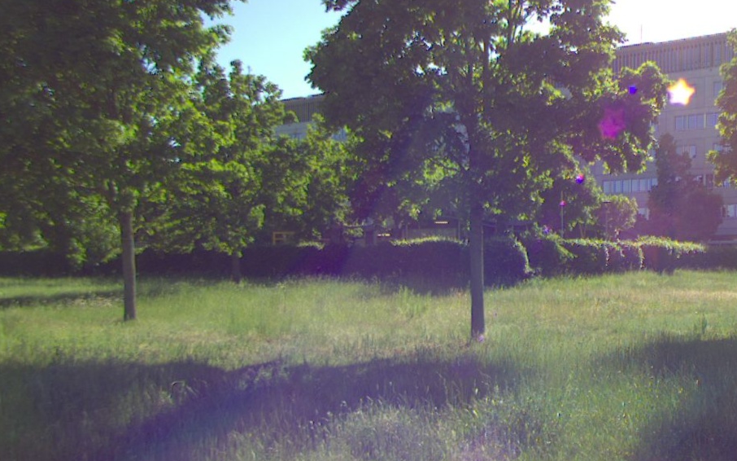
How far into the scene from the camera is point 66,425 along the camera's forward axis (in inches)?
251

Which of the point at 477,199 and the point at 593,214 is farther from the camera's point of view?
the point at 593,214

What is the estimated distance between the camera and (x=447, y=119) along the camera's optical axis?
46.0 ft

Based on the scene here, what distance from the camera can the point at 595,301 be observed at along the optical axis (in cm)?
2507

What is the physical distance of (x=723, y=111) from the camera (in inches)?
753

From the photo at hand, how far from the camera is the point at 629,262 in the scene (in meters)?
44.8

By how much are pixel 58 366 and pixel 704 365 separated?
6941 mm

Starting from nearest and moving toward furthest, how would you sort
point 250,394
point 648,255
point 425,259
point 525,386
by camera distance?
1. point 525,386
2. point 250,394
3. point 425,259
4. point 648,255

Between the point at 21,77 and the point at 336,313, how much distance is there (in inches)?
318

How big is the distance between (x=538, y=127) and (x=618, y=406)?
6267mm

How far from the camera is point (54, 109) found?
18.6 m

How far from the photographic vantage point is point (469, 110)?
14.9 m

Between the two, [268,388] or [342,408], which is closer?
[342,408]

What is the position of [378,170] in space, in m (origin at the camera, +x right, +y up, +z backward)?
(0.23, 1.10, -15.69)

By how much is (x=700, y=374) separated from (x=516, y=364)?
8.72ft

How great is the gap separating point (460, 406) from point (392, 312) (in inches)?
598

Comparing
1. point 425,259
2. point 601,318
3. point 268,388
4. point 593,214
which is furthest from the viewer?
point 593,214

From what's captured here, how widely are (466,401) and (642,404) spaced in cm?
164

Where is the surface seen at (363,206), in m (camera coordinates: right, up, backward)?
(-0.17, 1.24, -44.85)

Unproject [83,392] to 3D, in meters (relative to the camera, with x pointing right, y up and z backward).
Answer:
(-2.46, -1.38, -7.57)

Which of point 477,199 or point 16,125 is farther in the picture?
point 16,125

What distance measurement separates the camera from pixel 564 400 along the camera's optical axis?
641 centimetres

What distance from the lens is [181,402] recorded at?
7.25 metres
